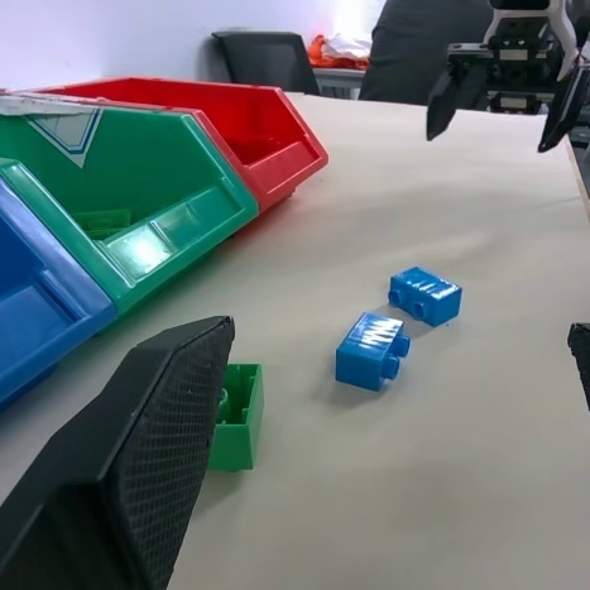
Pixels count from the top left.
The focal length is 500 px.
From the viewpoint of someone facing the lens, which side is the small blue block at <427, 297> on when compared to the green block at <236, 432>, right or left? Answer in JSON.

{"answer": "left"}

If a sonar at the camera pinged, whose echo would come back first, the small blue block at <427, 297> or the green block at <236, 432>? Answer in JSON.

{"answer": "the green block"}

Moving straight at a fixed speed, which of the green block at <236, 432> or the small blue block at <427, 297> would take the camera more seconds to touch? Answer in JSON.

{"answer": "the small blue block"}

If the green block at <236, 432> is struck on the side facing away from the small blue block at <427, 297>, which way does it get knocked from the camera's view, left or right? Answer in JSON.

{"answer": "right"}

